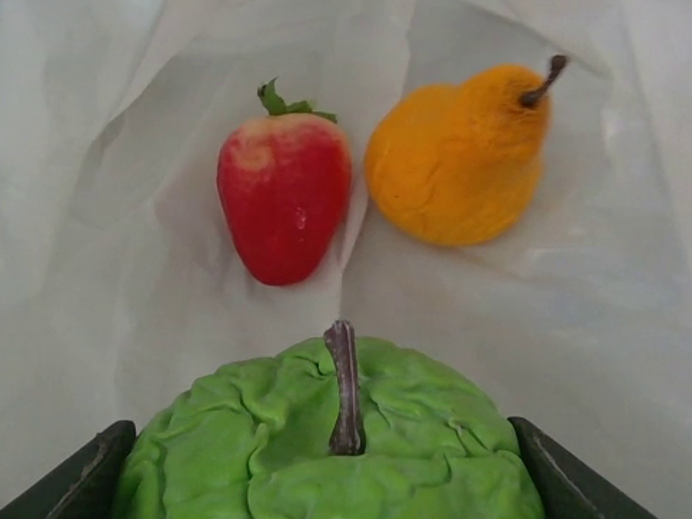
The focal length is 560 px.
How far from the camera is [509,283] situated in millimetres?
239

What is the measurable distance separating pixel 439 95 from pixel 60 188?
19.9cm

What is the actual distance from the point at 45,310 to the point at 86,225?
0.155ft

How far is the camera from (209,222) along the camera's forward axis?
265 millimetres

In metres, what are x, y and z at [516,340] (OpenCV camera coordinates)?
(0.067, 0.032, 0.226)

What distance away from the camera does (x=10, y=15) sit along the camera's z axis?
1.193 feet

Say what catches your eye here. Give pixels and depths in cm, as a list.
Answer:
- orange pear (461, 160): 20.0 cm
- green apple (332, 475): 7.5 cm
- strawberry (283, 196): 22.1 cm

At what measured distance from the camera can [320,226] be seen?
22.8 centimetres

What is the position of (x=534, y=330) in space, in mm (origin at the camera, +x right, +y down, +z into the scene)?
(74, 28, 228)

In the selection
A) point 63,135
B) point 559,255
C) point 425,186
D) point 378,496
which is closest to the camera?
point 378,496

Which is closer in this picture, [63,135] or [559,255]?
[559,255]

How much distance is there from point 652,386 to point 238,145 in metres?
0.184

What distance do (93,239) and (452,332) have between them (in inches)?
6.83

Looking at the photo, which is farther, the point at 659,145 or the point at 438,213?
the point at 659,145

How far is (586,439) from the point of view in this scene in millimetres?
205

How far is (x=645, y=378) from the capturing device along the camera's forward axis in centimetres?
21.5

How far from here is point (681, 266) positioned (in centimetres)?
23.8

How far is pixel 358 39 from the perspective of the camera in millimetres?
329
